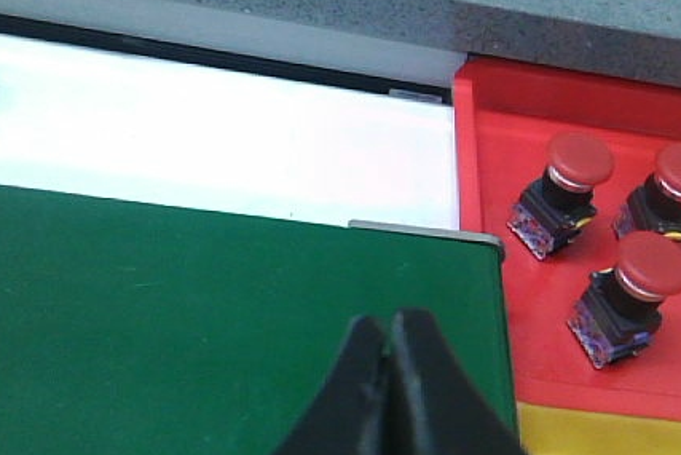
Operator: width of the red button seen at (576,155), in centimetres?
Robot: 3.6
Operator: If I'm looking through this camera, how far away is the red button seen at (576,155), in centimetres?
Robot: 43.0
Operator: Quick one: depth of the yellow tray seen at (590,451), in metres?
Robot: 0.391
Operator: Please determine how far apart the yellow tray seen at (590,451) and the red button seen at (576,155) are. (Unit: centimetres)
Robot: 15.1
